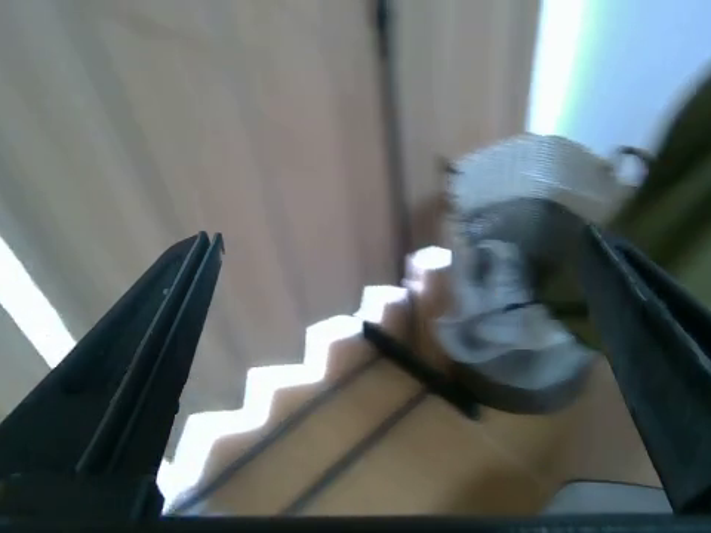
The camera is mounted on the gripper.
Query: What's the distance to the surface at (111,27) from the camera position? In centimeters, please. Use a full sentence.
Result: From where the picture was taken, the surface at (111,27) is about 63.5cm away.
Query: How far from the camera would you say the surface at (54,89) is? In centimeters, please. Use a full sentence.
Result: In camera coordinates, the surface at (54,89) has a depth of 61.4cm.
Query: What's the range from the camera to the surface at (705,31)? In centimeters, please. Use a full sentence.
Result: From the lens, the surface at (705,31) is about 107.5cm away.
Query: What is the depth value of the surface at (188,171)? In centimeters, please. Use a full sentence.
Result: Along the camera's viewing axis, the surface at (188,171) is 79.4cm out.
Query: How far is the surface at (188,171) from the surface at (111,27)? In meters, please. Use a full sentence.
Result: The straight-line distance between the surface at (188,171) and the surface at (111,27) is 0.229m.
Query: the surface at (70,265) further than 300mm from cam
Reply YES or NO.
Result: YES.
